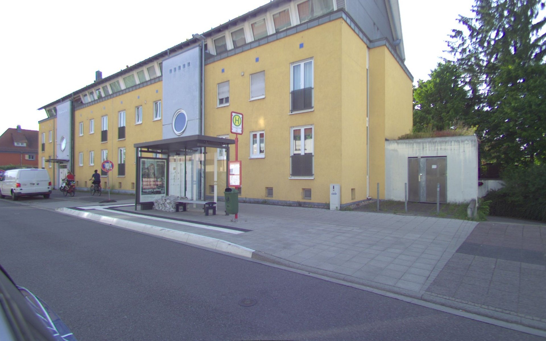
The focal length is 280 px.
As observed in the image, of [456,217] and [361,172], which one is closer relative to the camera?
[456,217]

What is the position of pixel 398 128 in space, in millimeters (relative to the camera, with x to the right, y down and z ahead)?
(7095, -2162, 15523)

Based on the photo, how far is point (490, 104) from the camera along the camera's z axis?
2250 centimetres

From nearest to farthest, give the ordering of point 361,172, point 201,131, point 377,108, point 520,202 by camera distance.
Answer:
point 361,172, point 377,108, point 201,131, point 520,202

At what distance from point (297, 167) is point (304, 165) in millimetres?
334

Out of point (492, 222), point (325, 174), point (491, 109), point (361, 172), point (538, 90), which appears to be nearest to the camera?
point (492, 222)

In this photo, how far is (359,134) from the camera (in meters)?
12.6

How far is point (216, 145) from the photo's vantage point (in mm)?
9959

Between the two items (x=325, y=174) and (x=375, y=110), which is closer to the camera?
(x=325, y=174)

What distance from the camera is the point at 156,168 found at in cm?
1182

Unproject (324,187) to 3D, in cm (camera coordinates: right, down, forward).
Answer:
(225, 71, 1146)

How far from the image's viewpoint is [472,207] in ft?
32.9

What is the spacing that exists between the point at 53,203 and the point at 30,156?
166 ft

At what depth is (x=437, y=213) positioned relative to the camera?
31.4 ft

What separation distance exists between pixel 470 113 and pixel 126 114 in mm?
26558

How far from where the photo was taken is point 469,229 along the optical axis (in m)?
6.92

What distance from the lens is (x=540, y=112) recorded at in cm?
1853

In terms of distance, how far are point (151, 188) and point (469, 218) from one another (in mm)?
11283

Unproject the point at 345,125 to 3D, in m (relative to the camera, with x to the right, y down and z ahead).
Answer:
(3.06, -1.71, 11.31)

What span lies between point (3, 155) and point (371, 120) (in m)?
64.2

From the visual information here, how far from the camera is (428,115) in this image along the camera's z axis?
23.2 metres

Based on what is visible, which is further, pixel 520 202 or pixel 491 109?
pixel 491 109

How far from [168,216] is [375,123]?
33.5 ft
